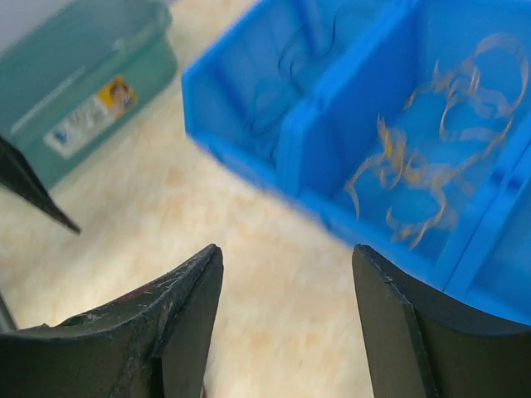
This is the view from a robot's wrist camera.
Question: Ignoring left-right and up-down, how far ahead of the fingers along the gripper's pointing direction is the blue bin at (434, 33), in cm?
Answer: 27.1 cm.

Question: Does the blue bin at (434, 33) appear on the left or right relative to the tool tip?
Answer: Right, judging by the image.

